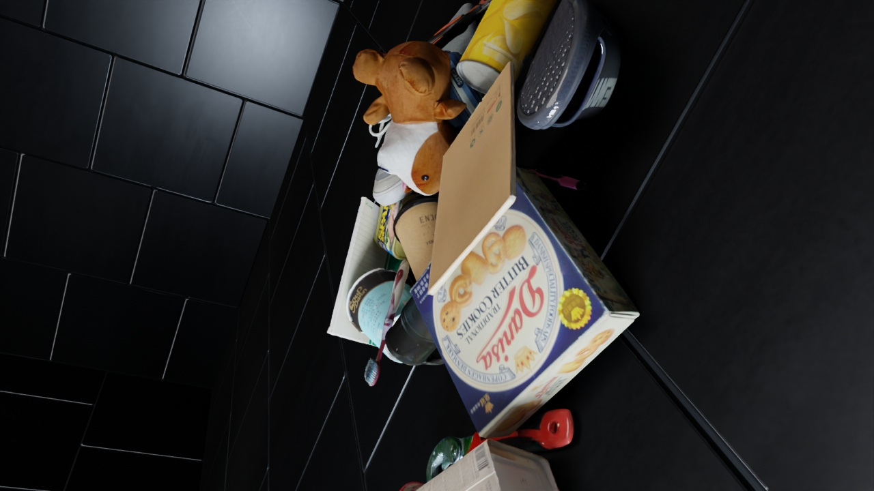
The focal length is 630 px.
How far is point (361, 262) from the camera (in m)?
0.971
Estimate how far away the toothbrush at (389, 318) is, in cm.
80.1
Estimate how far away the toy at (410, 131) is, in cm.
76.5
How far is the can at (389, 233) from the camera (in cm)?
92.8
